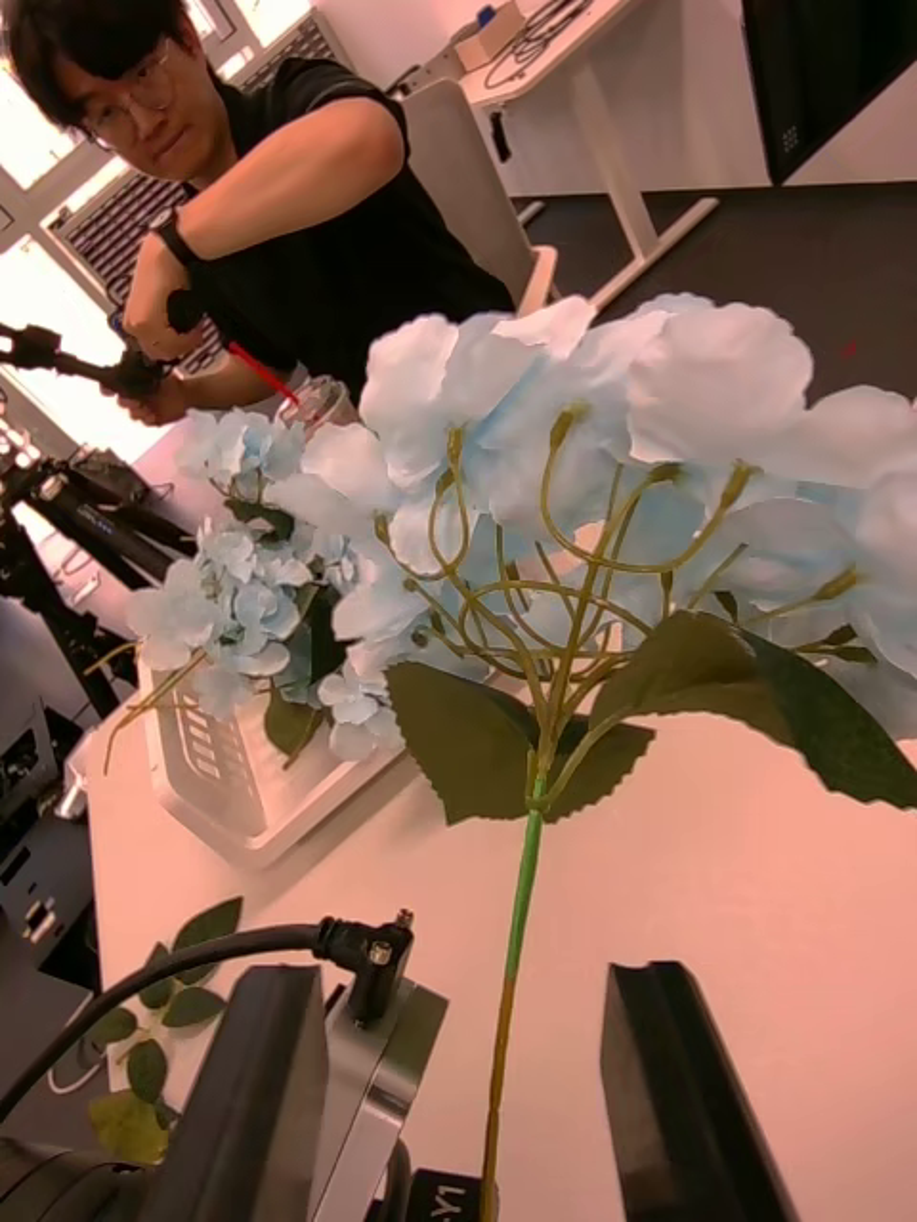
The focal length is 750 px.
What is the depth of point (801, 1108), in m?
0.347
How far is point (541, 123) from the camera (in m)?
2.945
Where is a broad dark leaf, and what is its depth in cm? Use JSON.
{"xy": [148, 1066], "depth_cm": 55.8}
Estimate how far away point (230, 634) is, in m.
0.606
